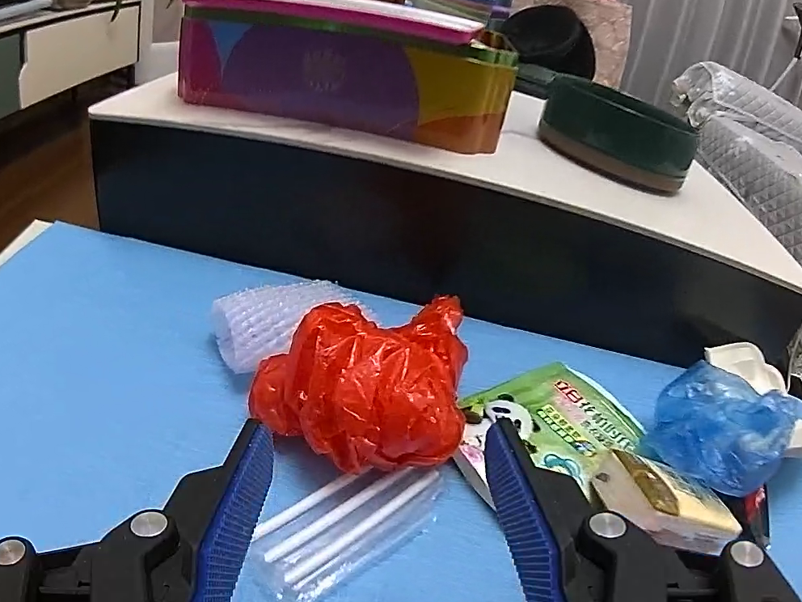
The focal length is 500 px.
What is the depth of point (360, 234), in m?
0.323
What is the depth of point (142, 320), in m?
0.284
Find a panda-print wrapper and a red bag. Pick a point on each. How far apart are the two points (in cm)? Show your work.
Panda-print wrapper: at (567, 417), depth ~ 27.2 cm
Red bag: at (369, 395), depth ~ 19.3 cm
Difference in the image plane ~ 11.7 cm
Depth difference = 27.2 - 19.3 = 7.9 cm
Straight-line distance = sqrt(difference in the image plane**2 + depth difference**2) = sqrt(11.7**2 + 7.9**2) = 14.1 cm
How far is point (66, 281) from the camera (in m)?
0.295
